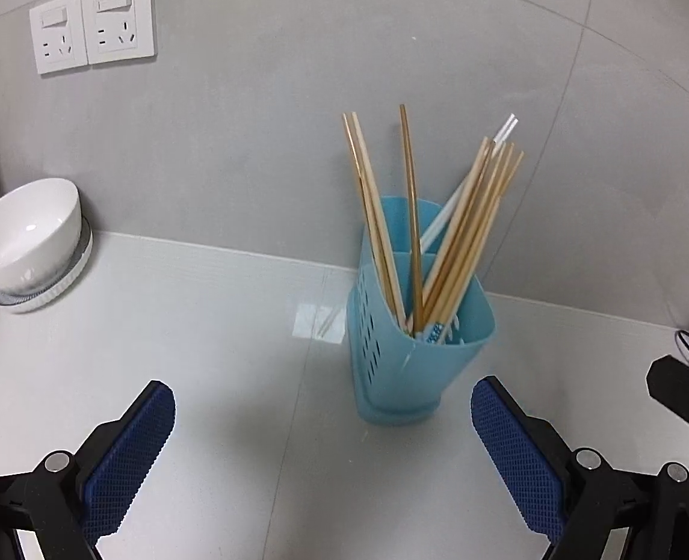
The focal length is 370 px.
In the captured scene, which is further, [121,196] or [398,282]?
[121,196]

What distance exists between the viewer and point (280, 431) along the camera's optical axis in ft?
0.962

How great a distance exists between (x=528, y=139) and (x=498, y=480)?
0.315 meters

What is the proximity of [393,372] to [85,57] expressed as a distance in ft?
1.358

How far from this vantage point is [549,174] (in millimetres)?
319

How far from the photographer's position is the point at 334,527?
24.1cm

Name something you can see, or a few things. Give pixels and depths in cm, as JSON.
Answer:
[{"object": "glossy white worktop", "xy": [216, 371], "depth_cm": 32.3}, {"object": "white double socket plate", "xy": [93, 31], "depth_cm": 23.3}]

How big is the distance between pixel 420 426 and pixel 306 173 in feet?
0.867

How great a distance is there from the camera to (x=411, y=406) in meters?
0.290

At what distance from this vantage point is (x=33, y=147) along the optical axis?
1.079 ft

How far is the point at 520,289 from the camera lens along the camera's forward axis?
1.414ft

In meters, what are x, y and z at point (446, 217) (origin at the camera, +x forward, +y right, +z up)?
(0.314, 0.090, 0.055)

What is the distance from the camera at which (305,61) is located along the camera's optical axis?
0.273 meters

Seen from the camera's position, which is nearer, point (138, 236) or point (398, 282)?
point (398, 282)

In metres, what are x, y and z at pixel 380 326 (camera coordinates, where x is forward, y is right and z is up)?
(0.255, 0.025, -0.032)

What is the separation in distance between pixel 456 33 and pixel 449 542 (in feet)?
1.360

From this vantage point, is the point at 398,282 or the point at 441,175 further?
the point at 441,175

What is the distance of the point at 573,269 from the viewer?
1.305 ft
